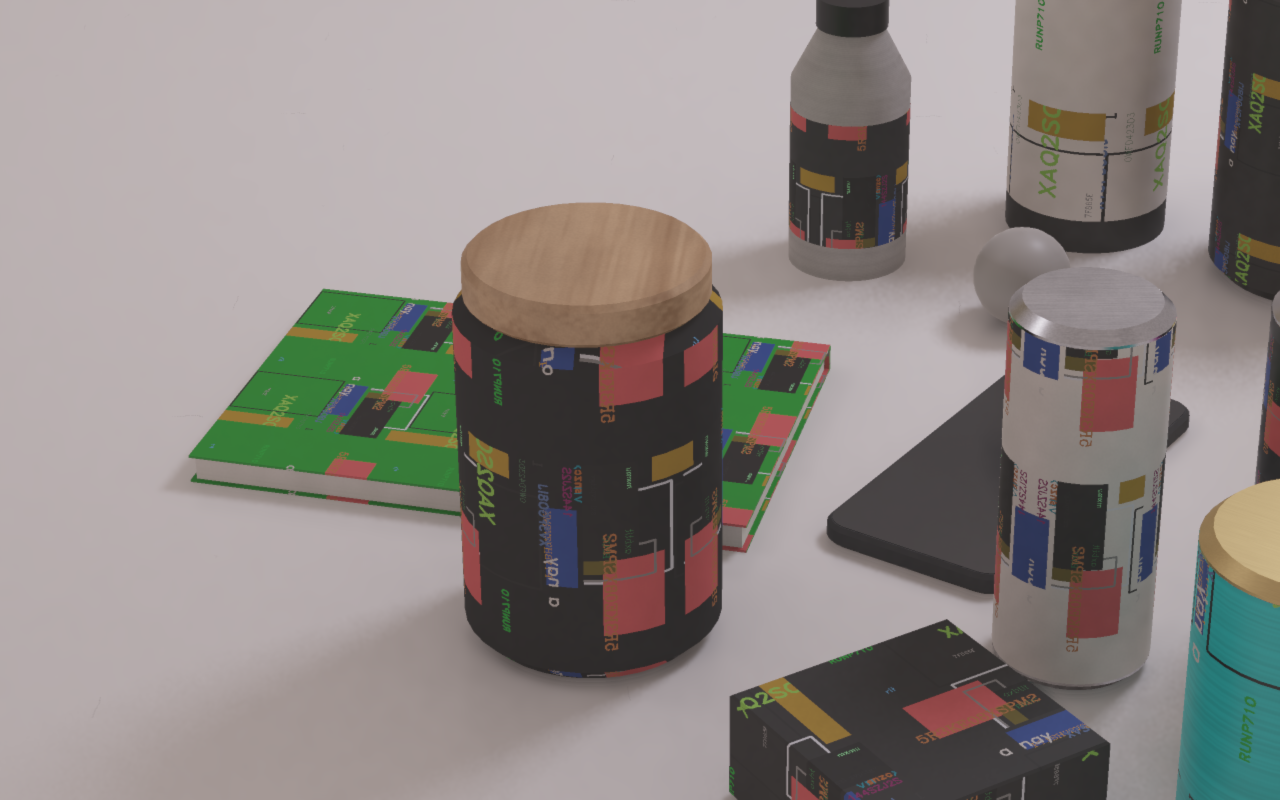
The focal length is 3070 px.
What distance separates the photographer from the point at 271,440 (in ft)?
3.780

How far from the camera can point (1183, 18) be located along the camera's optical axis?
155.5cm

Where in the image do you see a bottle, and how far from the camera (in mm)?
(849, 146), 1263 mm

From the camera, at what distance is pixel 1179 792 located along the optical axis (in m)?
0.934

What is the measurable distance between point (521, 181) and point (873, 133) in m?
0.195

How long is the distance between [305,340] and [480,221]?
0.492 ft

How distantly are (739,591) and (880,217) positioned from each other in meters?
0.259

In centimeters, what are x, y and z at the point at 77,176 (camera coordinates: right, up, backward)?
(-25.6, 10.2, -139.7)

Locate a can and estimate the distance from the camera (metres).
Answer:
(1082, 475), 0.976 metres

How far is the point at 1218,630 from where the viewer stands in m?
0.888

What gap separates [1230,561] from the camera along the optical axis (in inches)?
34.67

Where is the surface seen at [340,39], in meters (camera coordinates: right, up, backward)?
(-0.150, 0.181, -1.542)

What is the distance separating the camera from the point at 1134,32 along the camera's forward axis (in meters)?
1.268

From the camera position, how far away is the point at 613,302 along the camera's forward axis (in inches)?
37.93

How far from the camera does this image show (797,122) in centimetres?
127.3

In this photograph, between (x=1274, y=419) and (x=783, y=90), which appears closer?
(x=1274, y=419)

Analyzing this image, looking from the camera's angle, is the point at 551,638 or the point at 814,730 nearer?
the point at 814,730

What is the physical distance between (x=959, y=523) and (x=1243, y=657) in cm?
22.7
